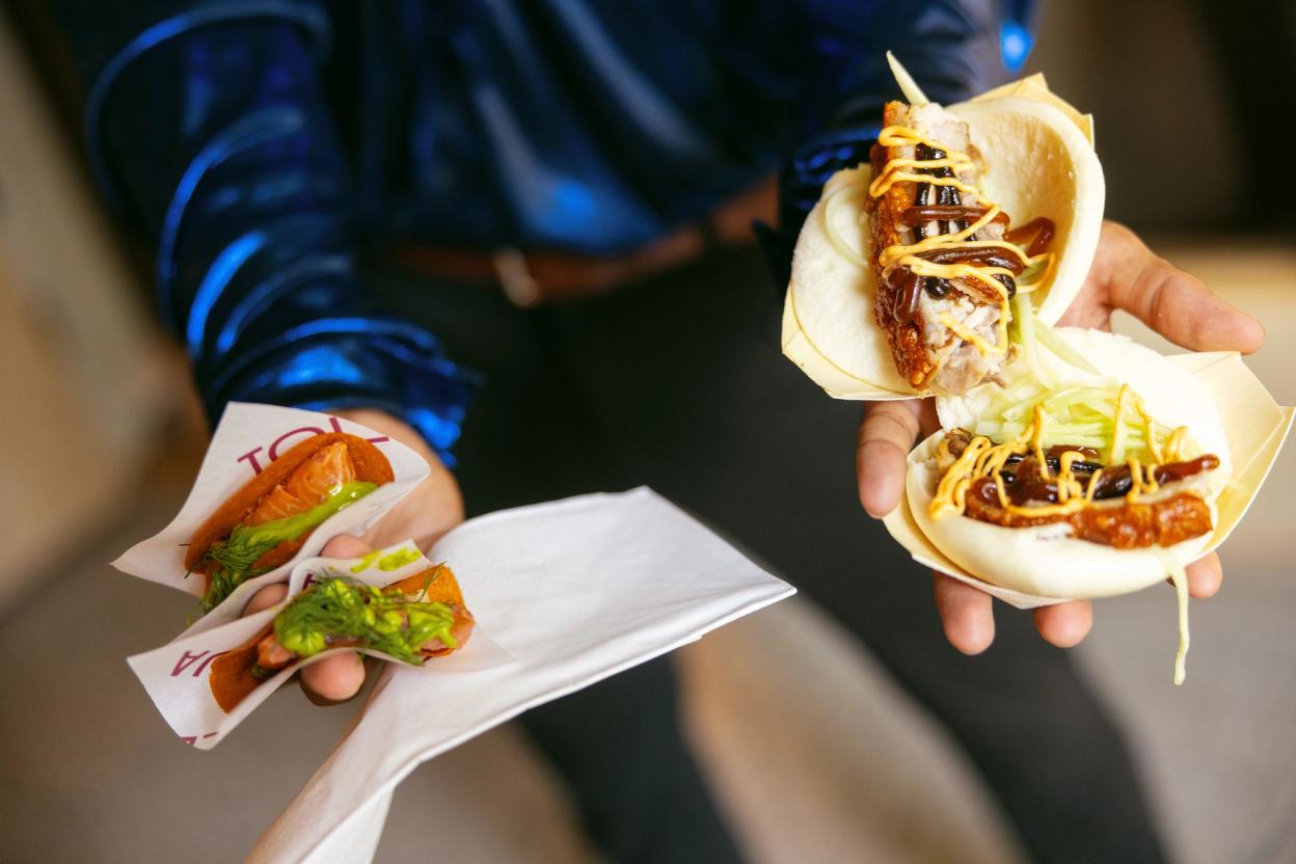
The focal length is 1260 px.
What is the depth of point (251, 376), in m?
0.535
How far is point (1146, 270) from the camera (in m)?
0.473
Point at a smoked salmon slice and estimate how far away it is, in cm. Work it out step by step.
Position in the image: (306, 485)
Edge pixels: (247, 524), (349, 455)
Apparent span = √((349 - 247)² + (524 - 455)²) = 123 px
True span ≈ 4.3 cm
Distance = focal length × true span / apparent span = 1260 × 4.3 / 123 = 44.0 cm
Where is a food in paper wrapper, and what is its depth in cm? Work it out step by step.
Position in the image: (349, 623)
Edge pixels: (212, 665), (463, 597)
Apparent span = √((463 - 212)² + (665 - 597)²) = 260 px
True span ≈ 8.7 cm
Distance = focal length × true span / apparent span = 1260 × 8.7 / 260 = 42.2 cm
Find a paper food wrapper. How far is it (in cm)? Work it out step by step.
Position in the image: (205, 645)
Edge pixels: (147, 690), (469, 598)
Apparent span = √((469 - 147)² + (690 - 598)²) = 335 px
True span ≈ 11.3 cm
Distance = focal length × true span / apparent span = 1260 × 11.3 / 335 = 42.5 cm
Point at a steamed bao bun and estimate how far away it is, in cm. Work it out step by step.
Position in the image: (1054, 543)
Edge pixels: (961, 566), (1199, 385)
Apparent span = √((1199 - 961)² + (566 - 385)²) = 299 px
True span ≈ 10.3 cm
Distance = focal length × true span / apparent span = 1260 × 10.3 / 299 = 43.4 cm
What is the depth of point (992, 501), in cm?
43.0
